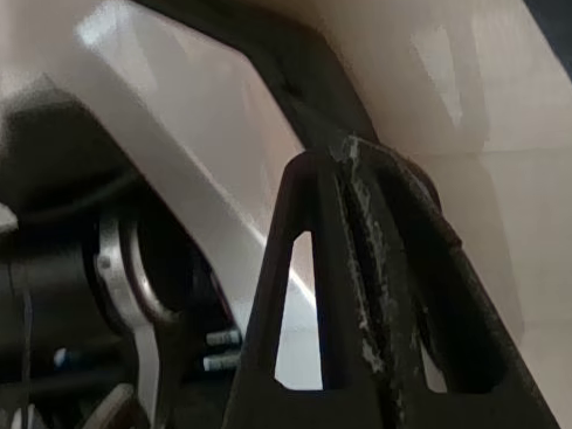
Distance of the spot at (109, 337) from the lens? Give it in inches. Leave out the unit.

22.5

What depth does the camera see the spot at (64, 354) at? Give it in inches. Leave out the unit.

22.9

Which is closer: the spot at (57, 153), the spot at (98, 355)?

spot at (57, 153)

